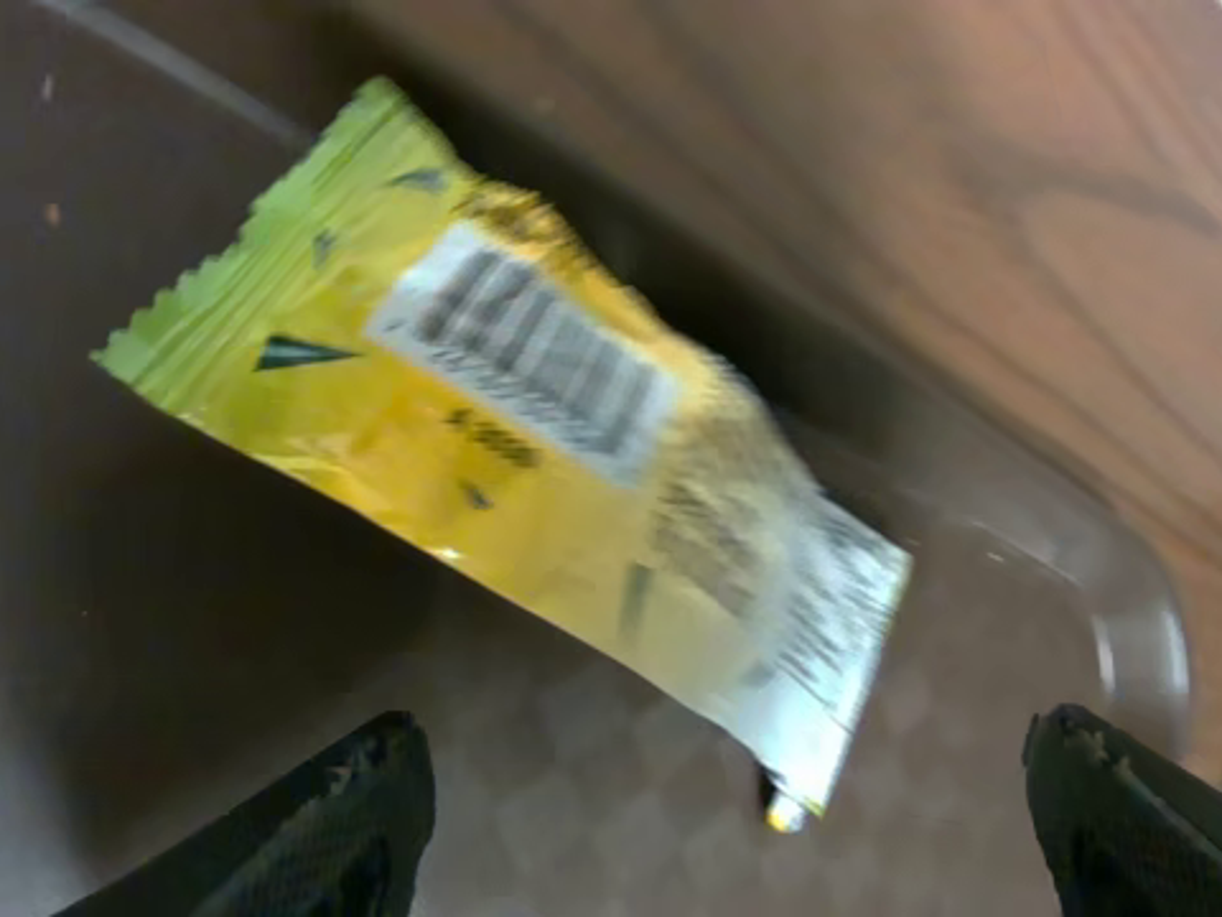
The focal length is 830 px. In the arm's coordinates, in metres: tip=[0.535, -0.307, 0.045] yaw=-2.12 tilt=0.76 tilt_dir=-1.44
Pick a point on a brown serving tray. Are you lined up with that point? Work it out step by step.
Brown serving tray: at (171, 620)
Where the gripper would land if it went straight down: (555, 672)
Error right in the image ≈ -0.051 m
Error up in the image ≈ 0.014 m
Image right, in the arm's axes = (cos(yaw), sin(yaw)) = (cos(-2.12), sin(-2.12)) = (-0.522, -0.853)
Image up, in the arm's axes = (-sin(yaw), cos(yaw)) = (0.853, -0.522)
Move = error right × image right + error up × image up = -0.051 × (-0.522, -0.853) + 0.014 × (0.853, -0.522) = (0.039, 0.036) m
Target = tip + move = (0.535, -0.307) + (0.039, 0.036) = (0.574, -0.271) m
Distance to move = √(0.039² + 0.036²) = 0.053 m
Lined up (within 0.02 m)? 0.053 ≥ 0.02, so no
